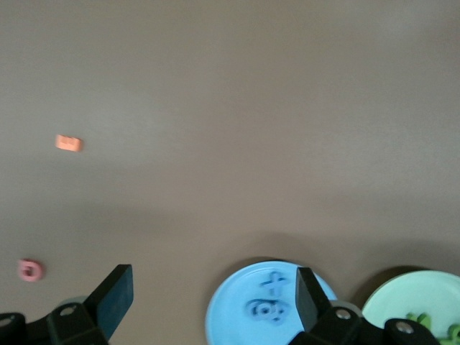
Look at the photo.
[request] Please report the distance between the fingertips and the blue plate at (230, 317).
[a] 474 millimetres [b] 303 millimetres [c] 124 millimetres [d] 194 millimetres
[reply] [b] 303 millimetres
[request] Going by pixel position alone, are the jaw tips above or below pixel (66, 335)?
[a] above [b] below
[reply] [a] above
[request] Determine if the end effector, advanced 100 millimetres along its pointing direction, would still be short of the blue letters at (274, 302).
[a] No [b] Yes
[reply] [b] Yes
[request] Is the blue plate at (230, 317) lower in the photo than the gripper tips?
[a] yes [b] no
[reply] [a] yes
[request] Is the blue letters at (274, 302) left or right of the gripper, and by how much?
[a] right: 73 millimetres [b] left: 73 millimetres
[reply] [a] right: 73 millimetres
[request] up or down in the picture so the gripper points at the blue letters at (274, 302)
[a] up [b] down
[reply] [b] down
